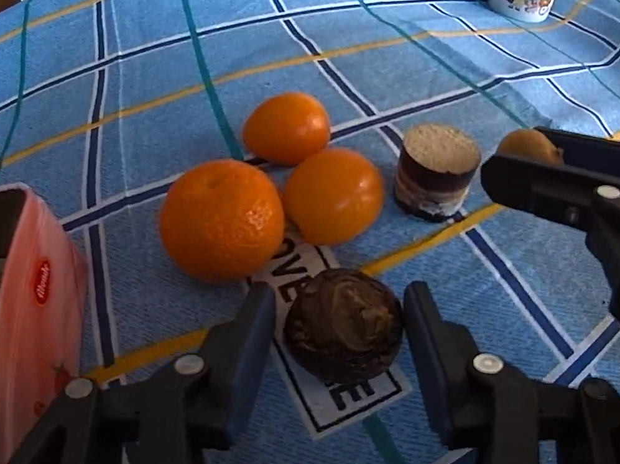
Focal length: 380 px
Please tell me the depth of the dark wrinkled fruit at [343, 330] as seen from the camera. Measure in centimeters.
10.6 cm.
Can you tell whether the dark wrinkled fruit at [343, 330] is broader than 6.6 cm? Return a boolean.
False
